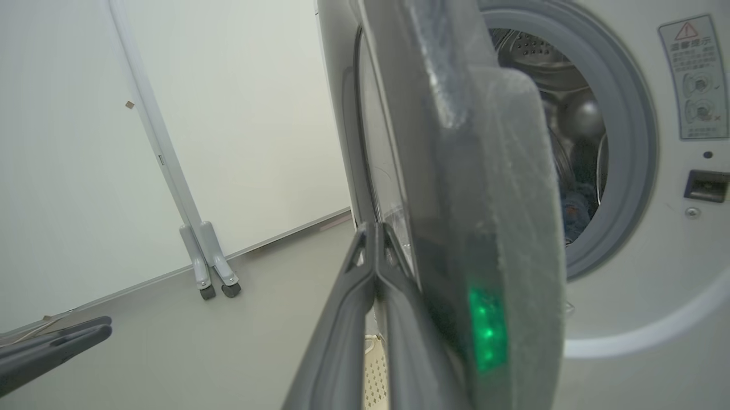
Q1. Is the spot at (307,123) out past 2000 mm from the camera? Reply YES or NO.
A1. NO

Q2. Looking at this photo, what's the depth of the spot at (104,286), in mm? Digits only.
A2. 889

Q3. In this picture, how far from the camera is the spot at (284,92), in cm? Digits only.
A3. 97.7

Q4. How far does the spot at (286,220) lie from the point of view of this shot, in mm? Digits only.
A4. 1080

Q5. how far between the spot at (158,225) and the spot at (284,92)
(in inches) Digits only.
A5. 24.2

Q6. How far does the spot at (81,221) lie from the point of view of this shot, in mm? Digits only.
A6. 827

